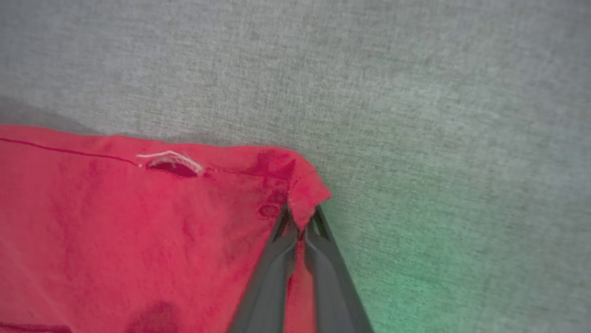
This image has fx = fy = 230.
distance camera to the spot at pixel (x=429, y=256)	8.9 cm
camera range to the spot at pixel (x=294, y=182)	9.1 cm
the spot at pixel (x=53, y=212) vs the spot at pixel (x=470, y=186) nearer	the spot at pixel (x=470, y=186)
